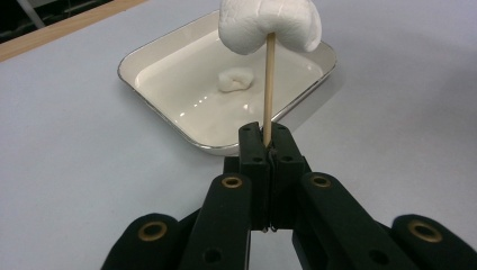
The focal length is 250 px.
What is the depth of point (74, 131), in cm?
19.7
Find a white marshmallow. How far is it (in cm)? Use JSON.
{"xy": [270, 23], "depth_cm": 9.1}
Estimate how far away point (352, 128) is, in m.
0.180
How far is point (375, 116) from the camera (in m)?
0.187
